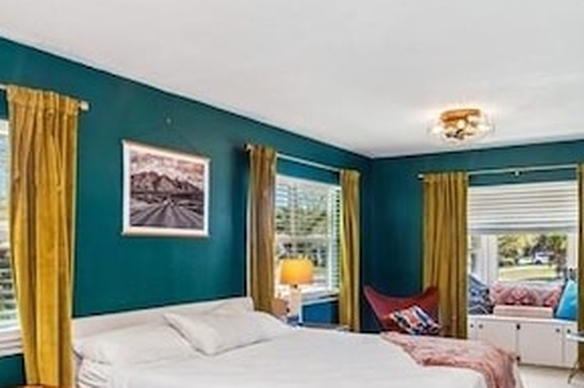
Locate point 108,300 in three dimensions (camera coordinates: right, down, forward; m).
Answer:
(-1.23, 0.71, 3.88)

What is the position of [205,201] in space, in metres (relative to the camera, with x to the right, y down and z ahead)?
(-0.70, 0.07, 4.79)

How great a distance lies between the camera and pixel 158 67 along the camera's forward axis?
4.00 m

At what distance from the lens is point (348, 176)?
6735 mm

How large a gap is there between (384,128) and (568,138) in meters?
2.13

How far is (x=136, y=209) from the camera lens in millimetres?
4161

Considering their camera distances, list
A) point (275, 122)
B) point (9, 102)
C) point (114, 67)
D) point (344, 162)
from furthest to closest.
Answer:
point (344, 162), point (275, 122), point (114, 67), point (9, 102)

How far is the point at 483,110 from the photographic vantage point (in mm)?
5119

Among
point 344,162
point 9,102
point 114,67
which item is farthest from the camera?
point 344,162

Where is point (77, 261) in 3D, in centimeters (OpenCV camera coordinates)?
(-135, 43, 369)

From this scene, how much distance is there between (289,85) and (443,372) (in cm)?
233

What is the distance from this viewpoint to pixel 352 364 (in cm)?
337

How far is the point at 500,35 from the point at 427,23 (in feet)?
1.60

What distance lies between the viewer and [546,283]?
7025 millimetres

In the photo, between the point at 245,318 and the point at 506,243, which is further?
the point at 506,243

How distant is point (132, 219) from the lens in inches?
162

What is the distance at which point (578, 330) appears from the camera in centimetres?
623

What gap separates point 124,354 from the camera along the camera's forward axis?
3351 mm

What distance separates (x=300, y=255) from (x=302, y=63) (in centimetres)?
270

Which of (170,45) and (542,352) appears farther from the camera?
(542,352)

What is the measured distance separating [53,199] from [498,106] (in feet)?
11.6

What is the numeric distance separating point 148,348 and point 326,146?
3.74 meters

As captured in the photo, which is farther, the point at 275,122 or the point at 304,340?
the point at 275,122
